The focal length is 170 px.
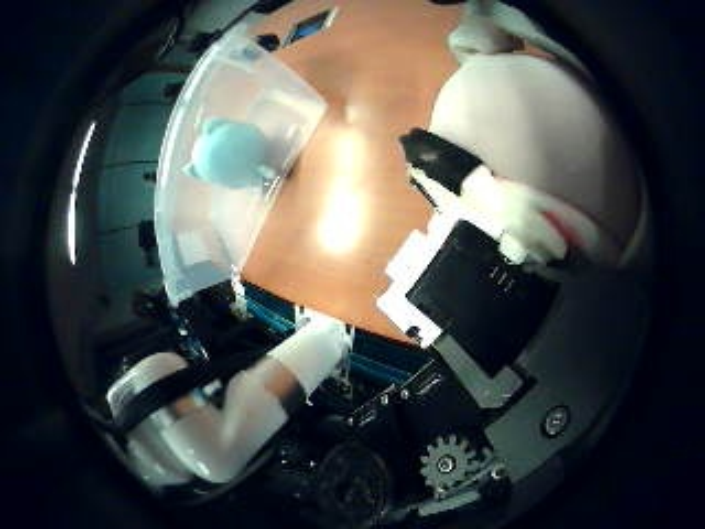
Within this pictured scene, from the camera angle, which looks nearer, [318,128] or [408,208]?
[408,208]

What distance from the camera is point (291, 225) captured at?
25.6 cm

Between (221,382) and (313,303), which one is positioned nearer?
(313,303)

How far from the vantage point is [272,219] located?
0.28 m

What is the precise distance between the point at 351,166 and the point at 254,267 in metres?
0.28

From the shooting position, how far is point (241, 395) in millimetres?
145

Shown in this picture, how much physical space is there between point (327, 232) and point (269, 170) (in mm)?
123

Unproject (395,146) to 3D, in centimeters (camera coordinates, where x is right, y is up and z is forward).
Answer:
(5.2, 13.0, 16.5)

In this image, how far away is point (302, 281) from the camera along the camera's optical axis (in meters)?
0.27

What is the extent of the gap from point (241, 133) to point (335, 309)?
0.26 metres

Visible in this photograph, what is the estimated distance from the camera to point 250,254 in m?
0.33

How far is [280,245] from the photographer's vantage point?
27.7cm

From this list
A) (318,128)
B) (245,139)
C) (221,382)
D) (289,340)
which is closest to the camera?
(245,139)

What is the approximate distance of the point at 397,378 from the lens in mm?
272

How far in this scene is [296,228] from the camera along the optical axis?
0.829ft

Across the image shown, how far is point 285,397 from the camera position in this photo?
168mm

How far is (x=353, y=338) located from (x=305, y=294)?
0.12 meters

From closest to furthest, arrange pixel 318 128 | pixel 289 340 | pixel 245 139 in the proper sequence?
pixel 245 139 → pixel 318 128 → pixel 289 340

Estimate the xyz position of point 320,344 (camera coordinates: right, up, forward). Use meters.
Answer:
(-0.050, -0.143, 0.258)

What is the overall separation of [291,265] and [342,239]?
0.362 ft

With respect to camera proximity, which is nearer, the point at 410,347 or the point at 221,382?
the point at 410,347

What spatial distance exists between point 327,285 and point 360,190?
0.467 feet

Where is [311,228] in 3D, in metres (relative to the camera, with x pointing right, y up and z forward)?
(-0.057, 0.046, 0.239)
